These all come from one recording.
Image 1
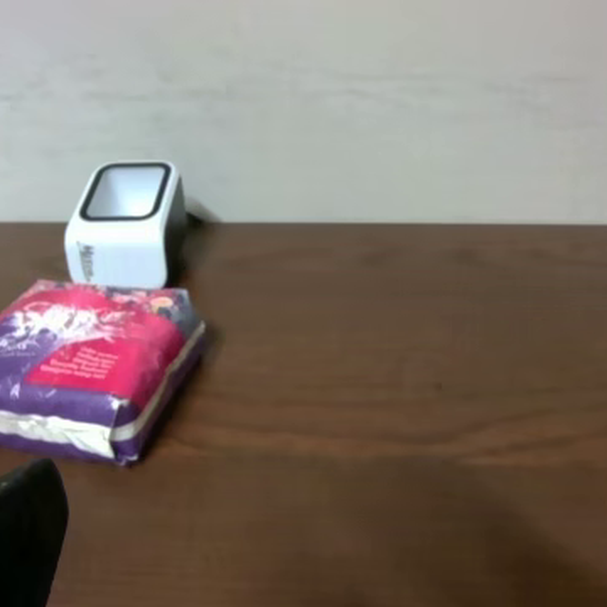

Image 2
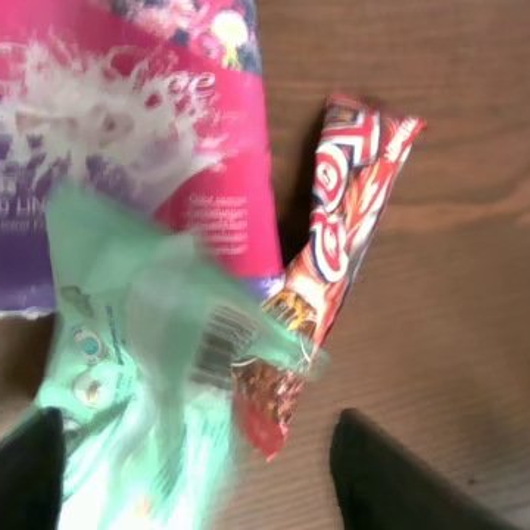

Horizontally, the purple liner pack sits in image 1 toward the left.
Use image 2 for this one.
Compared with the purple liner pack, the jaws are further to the right in the image.
